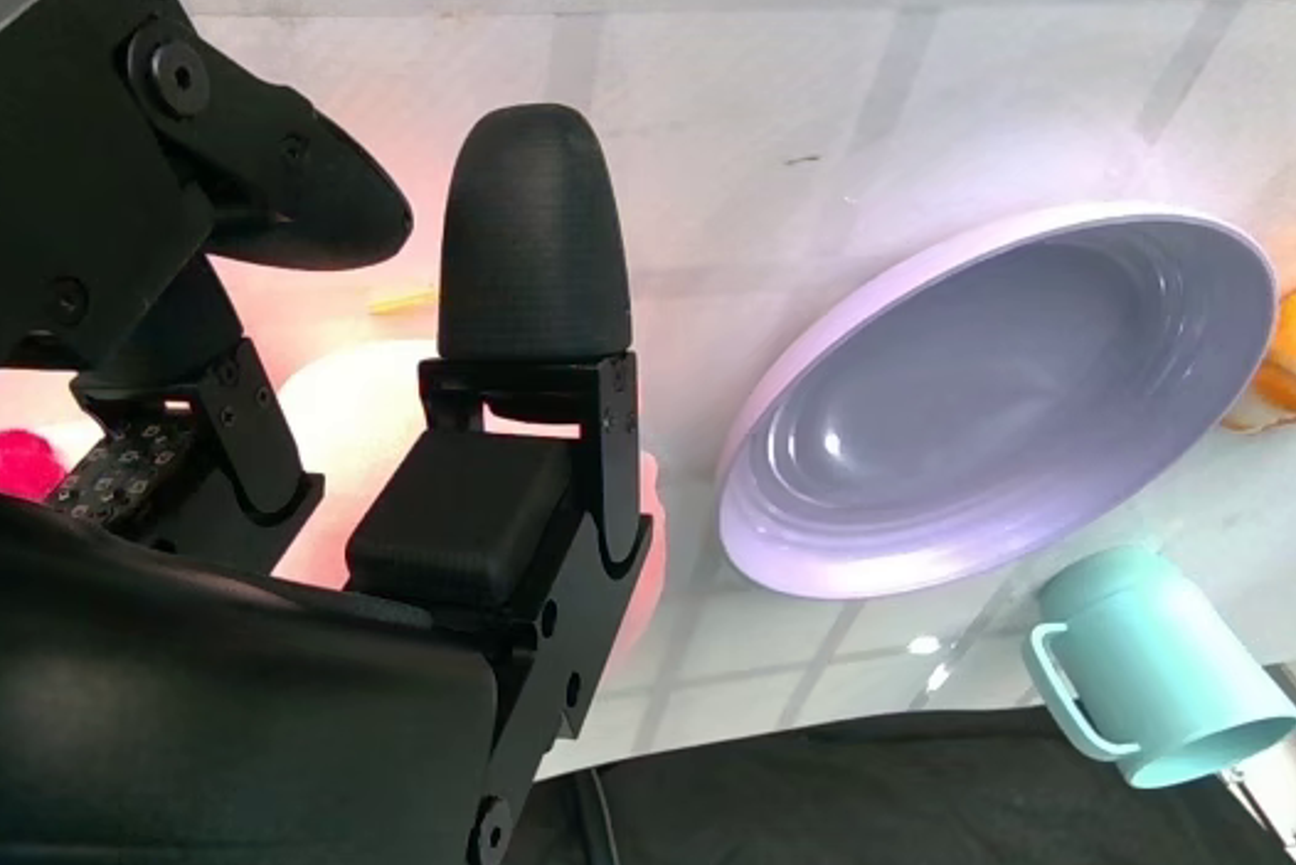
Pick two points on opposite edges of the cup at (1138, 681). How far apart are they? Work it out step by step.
Real size ≈ 9.1 cm
Edges: (1070, 738), (1218, 616)
Size in pixels = √((1218 − 1070)² + (738 − 616)²) = 192 px
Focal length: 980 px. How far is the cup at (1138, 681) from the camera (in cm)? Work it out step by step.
Distance = focal length × real size ÷ size in pixels = 980 × 9.1 ÷ 192 = 46.4 cm
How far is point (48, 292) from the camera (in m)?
0.077
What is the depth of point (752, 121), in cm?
25.5
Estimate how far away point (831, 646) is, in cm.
51.8
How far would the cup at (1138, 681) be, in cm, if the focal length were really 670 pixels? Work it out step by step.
Distance = focal length × real size ÷ size in pixels = 670 × 9.1 ÷ 192 = 31.8 cm
